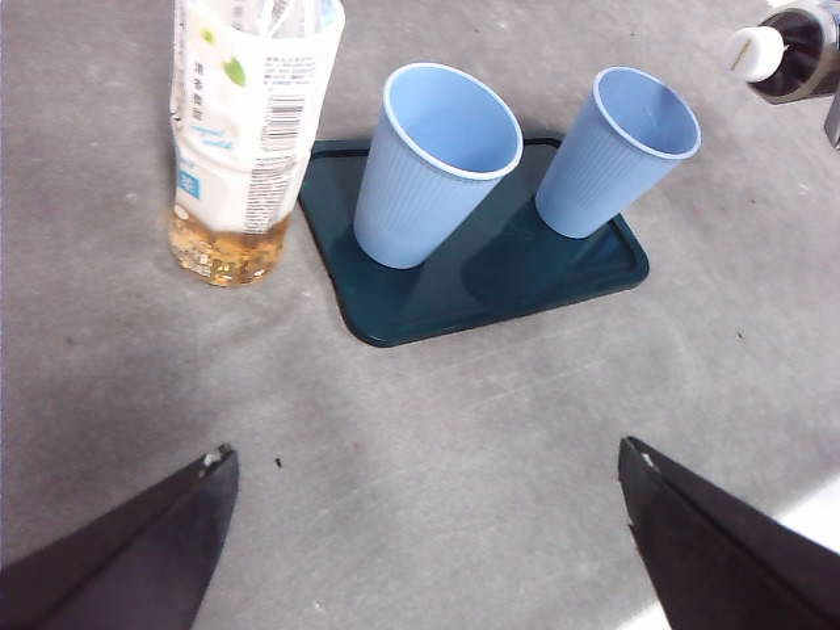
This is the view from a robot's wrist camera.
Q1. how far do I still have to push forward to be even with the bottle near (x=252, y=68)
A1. That'd be 13.7 centimetres.

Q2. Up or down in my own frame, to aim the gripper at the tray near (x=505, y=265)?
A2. In the gripper's own frame, pointing straight at the tray near (x=505, y=265) requires the gripper to move down.

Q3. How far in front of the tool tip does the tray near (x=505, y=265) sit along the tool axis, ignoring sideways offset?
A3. 31.5 centimetres more.

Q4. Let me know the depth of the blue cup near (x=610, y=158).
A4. It's about 39.8 centimetres away.

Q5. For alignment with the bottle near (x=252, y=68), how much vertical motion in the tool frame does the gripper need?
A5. It's 7.9 centimetres up.

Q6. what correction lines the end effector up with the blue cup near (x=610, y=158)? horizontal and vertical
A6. Move 11.9 centimetres right and 3.0 centimetres up to align with the blue cup near (x=610, y=158).

